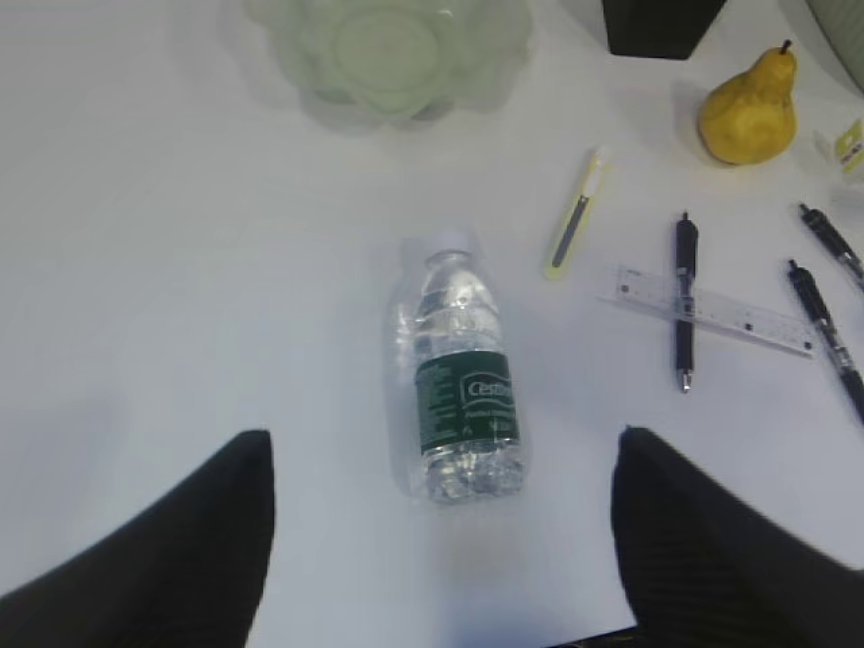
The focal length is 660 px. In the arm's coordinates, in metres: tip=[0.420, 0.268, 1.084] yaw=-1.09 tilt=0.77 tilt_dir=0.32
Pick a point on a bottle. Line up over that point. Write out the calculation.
Bottle: at (469, 424)
Spot straight below the gripper: (357, 551)
Error right in the picture ≈ 0.058 m
Error up in the picture ≈ 0.068 m
Picture right, in the arm's axes = (cos(yaw), sin(yaw)) = (cos(-1.09), sin(-1.09)) = (0.462, -0.887)
Picture up, in the arm's axes = (-sin(yaw), cos(yaw)) = (0.887, 0.462)
Move = error right * picture right + error up * picture up = 0.058 * (0.462, -0.887) + 0.068 * (0.887, 0.462) = (0.087, -0.020) m
New position = tip + move = (0.420, 0.268) + (0.087, -0.020) = (0.507, 0.248) m
Distance to move = sqrt(0.087^2 + (-0.020)^2) = 0.089 m
Lined up already (within 0.02 m)? 0.089 >= 0.02, so no
